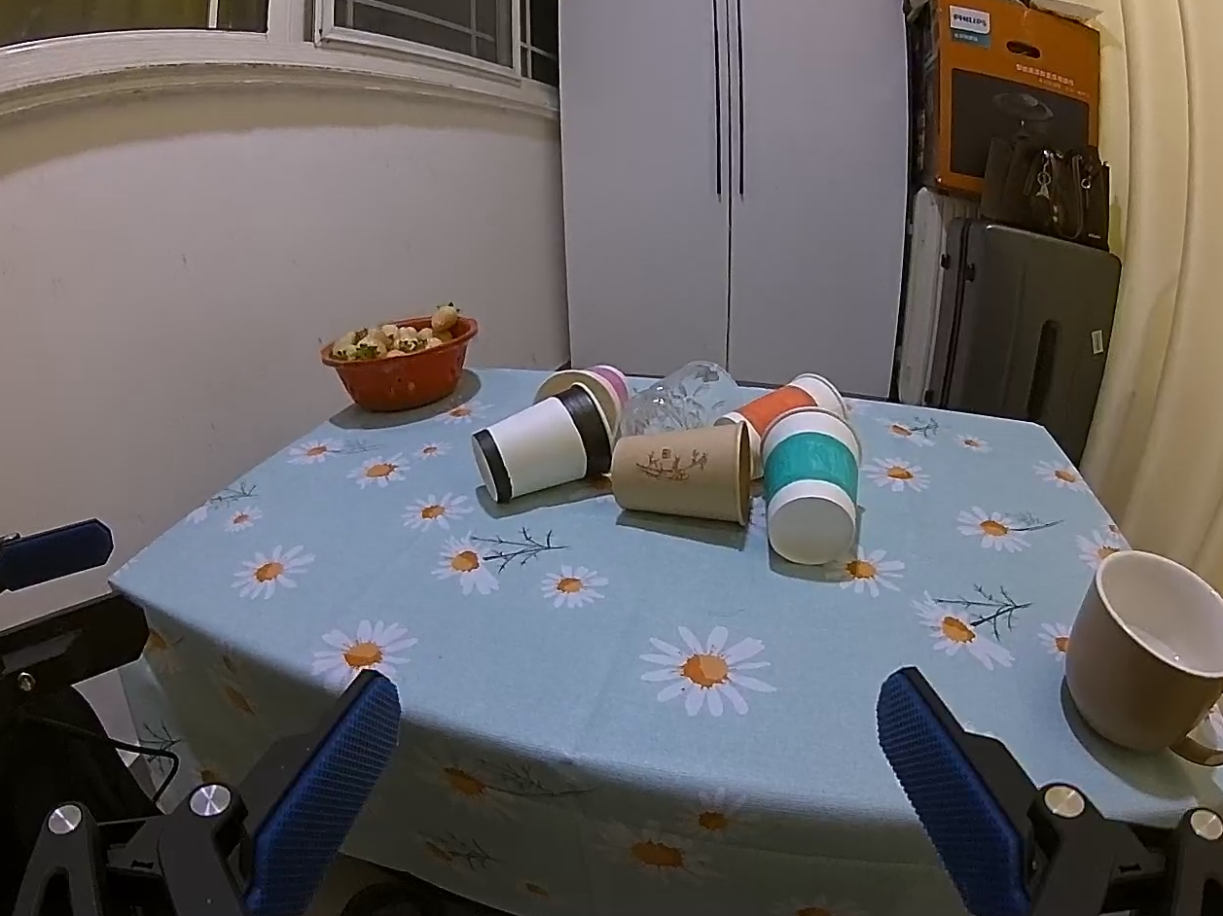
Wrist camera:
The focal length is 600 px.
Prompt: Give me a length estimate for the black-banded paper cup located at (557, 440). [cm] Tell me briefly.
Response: Somewhere around 10.0 centimetres.

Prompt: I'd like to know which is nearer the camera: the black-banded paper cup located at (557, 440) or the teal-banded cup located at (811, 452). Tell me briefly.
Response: Pretty sure it's the teal-banded cup.

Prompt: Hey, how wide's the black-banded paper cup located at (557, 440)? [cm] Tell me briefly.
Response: That'd be about 6.2 centimetres.

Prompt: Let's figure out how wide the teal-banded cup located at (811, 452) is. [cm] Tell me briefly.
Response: 5.8 centimetres wide.

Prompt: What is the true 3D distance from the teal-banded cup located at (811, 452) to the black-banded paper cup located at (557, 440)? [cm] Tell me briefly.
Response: Close to 17.8 centimetres.

